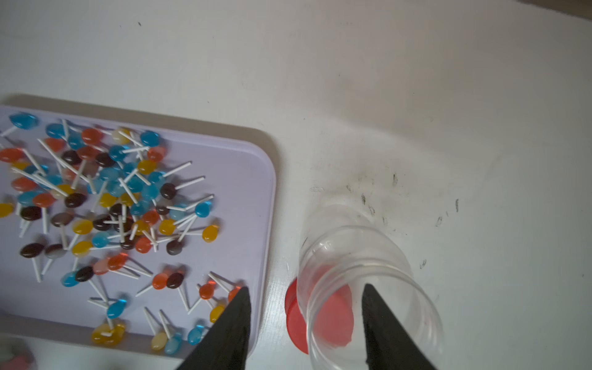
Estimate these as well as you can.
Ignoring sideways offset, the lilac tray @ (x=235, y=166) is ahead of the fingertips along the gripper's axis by 13.3 cm.
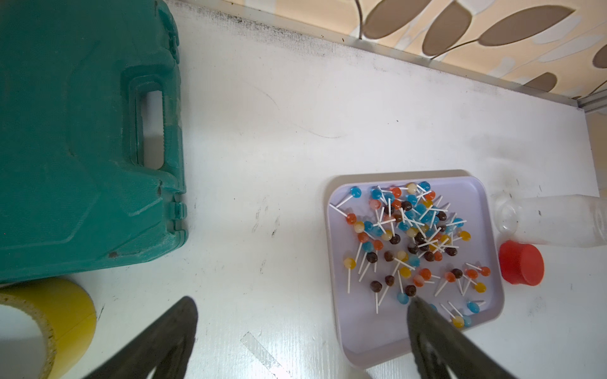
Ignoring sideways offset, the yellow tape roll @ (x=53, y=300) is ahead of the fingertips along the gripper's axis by 5.6 cm.
